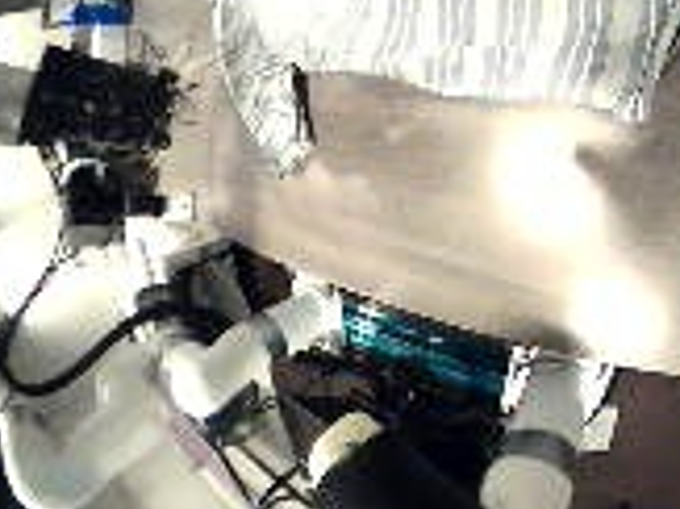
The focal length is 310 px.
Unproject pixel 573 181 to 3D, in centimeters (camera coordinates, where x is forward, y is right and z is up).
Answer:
(21.6, 19.5, 6.1)

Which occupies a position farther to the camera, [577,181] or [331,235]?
[331,235]

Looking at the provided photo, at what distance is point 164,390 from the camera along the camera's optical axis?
17.87 inches

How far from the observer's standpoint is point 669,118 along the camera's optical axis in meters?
0.144

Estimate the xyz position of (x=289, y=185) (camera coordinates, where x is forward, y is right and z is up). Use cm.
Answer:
(46.4, -7.6, 10.1)

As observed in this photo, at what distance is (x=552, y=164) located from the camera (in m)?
0.224

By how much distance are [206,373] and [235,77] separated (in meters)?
0.435

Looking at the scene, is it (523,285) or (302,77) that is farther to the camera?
(302,77)

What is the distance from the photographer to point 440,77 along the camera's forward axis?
0.251 meters

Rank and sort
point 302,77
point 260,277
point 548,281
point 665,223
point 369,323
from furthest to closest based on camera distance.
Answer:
point 260,277 > point 369,323 > point 302,77 > point 548,281 > point 665,223

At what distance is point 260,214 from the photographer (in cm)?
53.9

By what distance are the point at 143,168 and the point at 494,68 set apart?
1.166ft

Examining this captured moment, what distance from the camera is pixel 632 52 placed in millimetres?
136

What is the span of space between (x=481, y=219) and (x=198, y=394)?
42.8 centimetres

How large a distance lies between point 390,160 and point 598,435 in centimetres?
140.9

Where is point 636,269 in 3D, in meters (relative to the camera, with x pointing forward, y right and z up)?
(0.197, 0.251, -0.016)

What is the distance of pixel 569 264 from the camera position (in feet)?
0.785

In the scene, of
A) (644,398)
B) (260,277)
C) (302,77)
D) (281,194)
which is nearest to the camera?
(302,77)

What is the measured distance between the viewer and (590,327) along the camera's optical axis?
0.239m

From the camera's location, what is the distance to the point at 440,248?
328 millimetres

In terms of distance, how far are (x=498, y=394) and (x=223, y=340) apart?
443 mm

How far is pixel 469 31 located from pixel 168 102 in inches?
12.02

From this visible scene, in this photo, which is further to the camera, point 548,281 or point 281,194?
point 281,194
